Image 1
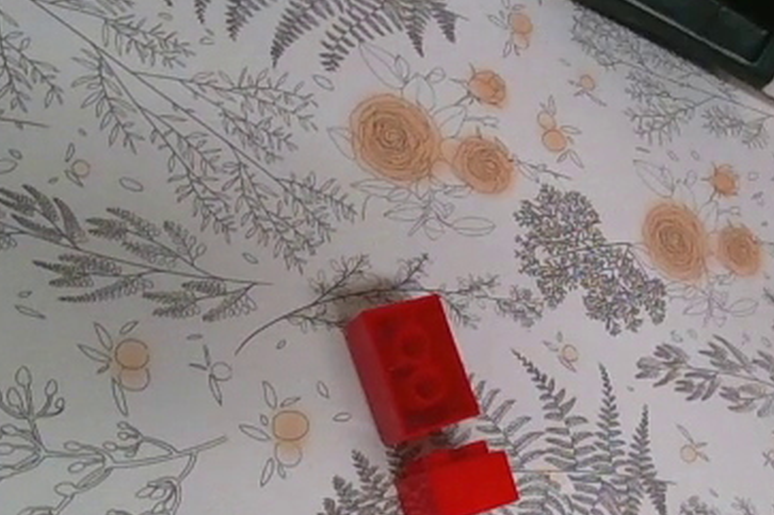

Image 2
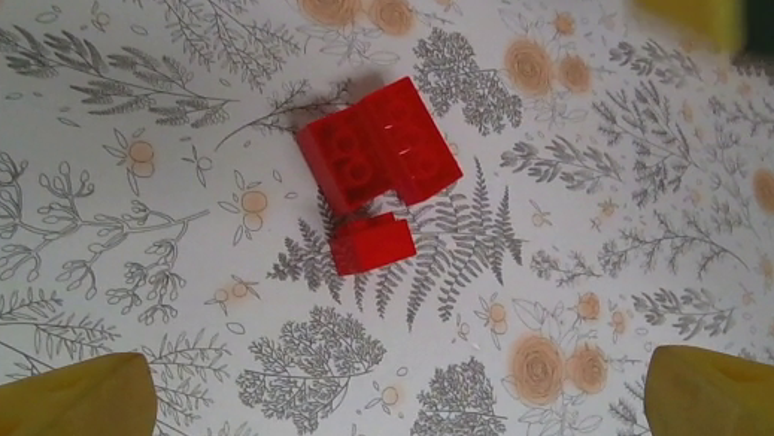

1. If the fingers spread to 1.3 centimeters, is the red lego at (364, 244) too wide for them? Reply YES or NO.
YES.
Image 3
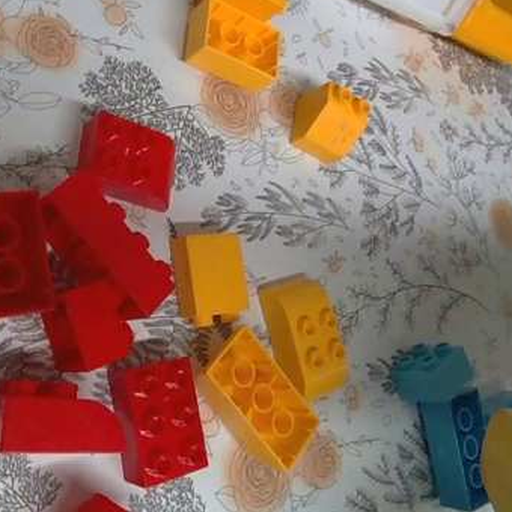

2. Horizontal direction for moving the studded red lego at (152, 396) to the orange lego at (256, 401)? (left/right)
right
